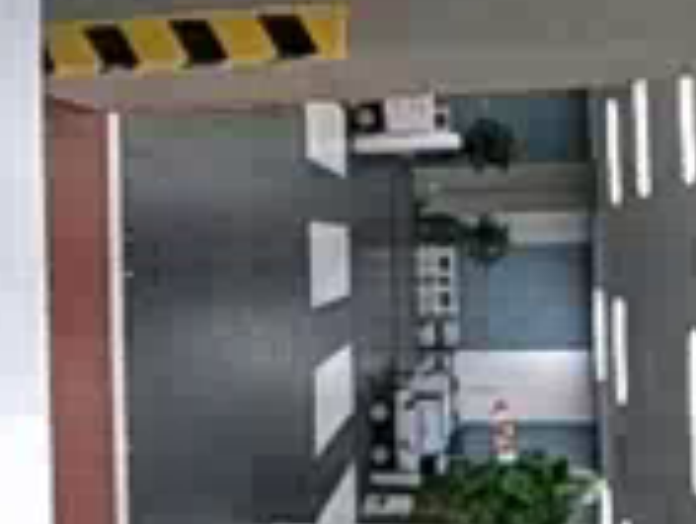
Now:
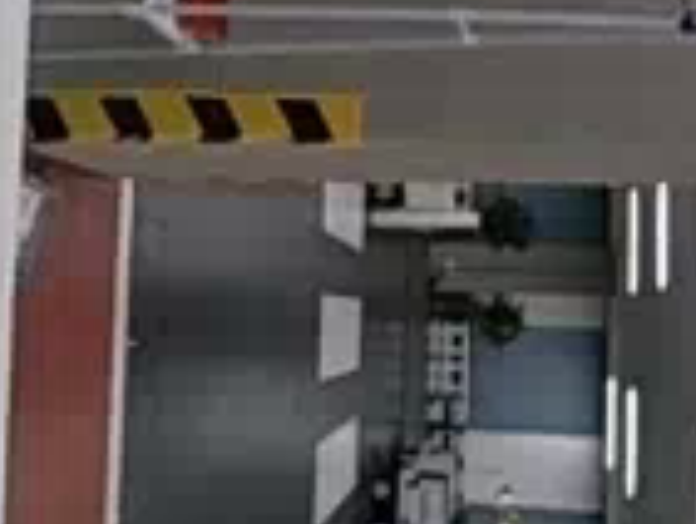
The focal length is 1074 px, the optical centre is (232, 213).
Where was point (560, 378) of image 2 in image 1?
[546, 294]
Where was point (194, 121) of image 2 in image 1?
[179, 46]
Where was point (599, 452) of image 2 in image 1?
[589, 364]
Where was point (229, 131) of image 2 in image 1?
[214, 52]
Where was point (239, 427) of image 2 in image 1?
[237, 355]
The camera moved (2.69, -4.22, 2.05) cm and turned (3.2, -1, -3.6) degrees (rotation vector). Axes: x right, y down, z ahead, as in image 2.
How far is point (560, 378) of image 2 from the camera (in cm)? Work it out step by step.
Same point in image 1: (546, 294)
Lens distortion: small
With the camera's turn undone = (546, 294) rotated by (-3.2, 1, 3.6) degrees = (561, 376)
Disparity in y = 376 - 378 = -2 px, too small to triangulate
Depth by eye ~ 1033.9 cm
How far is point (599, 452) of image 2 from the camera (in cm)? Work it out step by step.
Same point in image 1: (589, 364)
Lens distortion: small
With the camera's turn undone = (589, 364) rotated by (-3.2, 1, 3.6) degrees = (601, 450)
Disparity in x = 601 - 599 = 2 px, too small to triangulate
Depth by eye ~ 1018.7 cm
